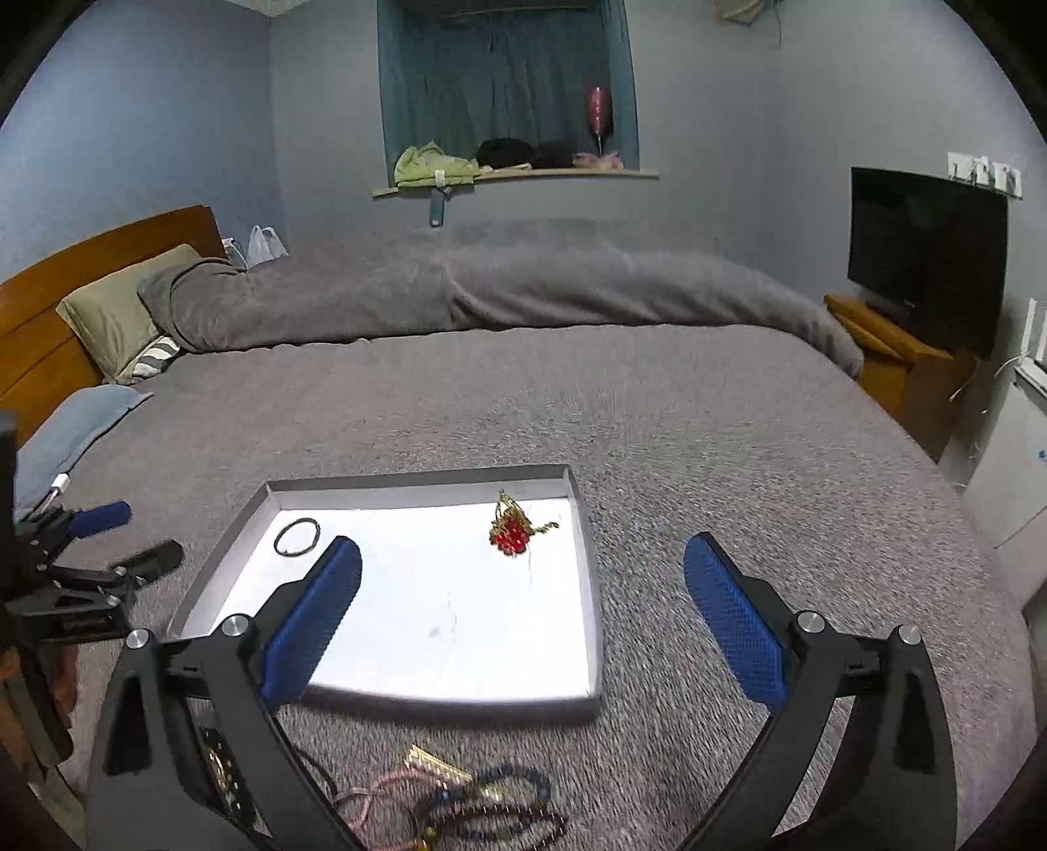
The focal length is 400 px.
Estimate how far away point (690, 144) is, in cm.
169.2
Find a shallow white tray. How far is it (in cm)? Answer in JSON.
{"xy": [456, 628], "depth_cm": 23.7}
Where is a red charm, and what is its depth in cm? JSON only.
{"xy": [510, 527], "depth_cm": 29.3}
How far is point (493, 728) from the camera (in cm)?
17.5
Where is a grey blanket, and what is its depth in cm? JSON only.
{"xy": [547, 273], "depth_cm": 71.0}
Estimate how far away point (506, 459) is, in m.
0.395
